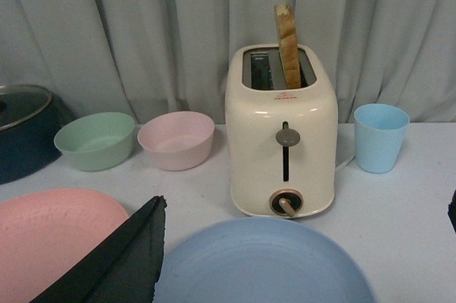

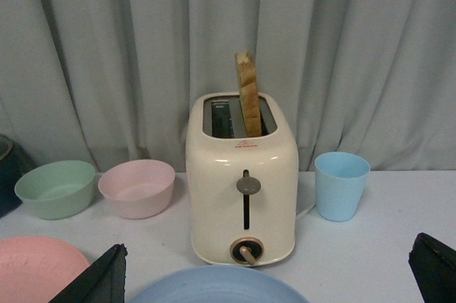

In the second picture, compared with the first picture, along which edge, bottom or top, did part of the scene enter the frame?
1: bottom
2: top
2
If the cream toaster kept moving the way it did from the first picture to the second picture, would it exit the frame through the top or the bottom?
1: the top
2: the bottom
2
